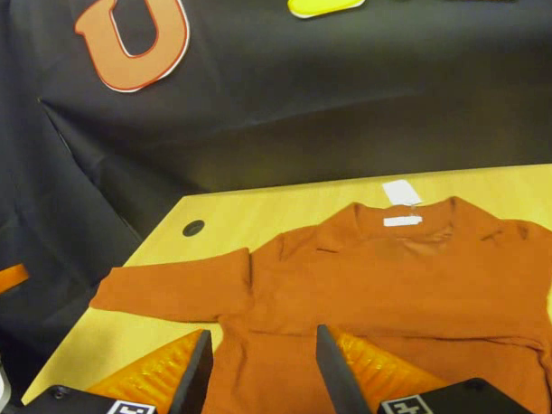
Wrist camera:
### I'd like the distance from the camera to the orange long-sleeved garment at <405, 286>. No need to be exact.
The camera is 32 centimetres from the orange long-sleeved garment at <405, 286>.

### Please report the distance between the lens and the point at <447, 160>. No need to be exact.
The depth is 47 centimetres.

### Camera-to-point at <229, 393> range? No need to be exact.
27 centimetres.

